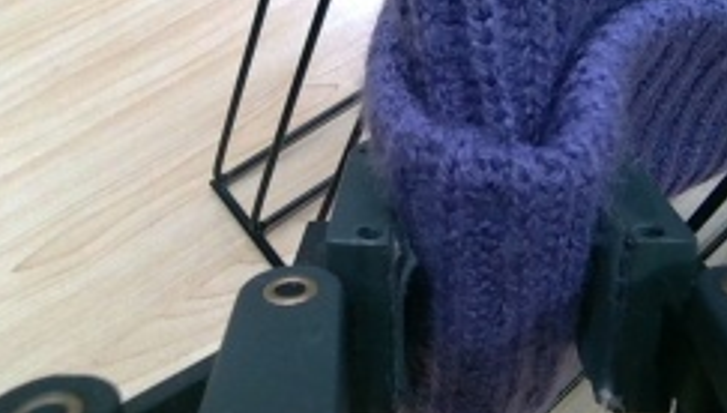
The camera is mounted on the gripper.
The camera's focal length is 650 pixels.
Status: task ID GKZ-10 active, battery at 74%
The spot at pixel (489,91) or the spot at pixel (285,1), farther from camera?
=> The spot at pixel (285,1)
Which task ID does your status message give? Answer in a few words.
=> Task ID GKZ-10
In the actual world, the point near (501,225) is how far from the spot at pixel (489,91)?
=> 1.5 centimetres
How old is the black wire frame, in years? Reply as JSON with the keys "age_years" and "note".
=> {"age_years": null, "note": "can't tell from the photo"}
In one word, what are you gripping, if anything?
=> Knitwear
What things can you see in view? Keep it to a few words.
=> Purple knitwear, black wire frame, wood-grain surface, gripper
Need to know if the point near (501,225) is further from the camera than the spot at pixel (121,187).
=> No
